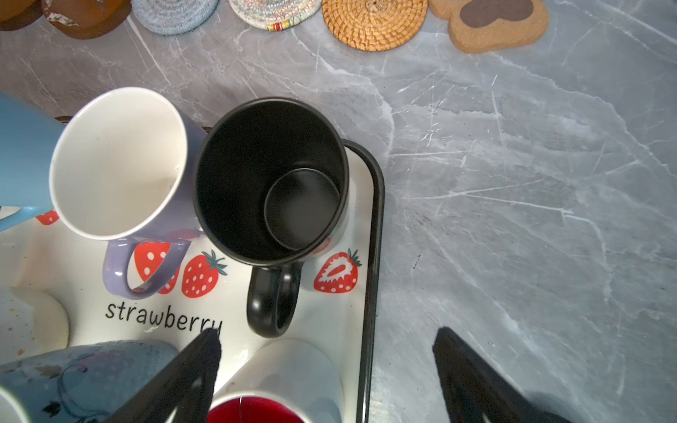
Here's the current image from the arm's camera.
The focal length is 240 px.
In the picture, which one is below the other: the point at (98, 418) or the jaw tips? the point at (98, 418)
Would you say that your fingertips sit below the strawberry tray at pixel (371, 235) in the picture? yes
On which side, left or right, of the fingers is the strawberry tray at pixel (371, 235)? right
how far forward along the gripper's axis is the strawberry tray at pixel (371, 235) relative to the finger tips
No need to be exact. approximately 0.10 m
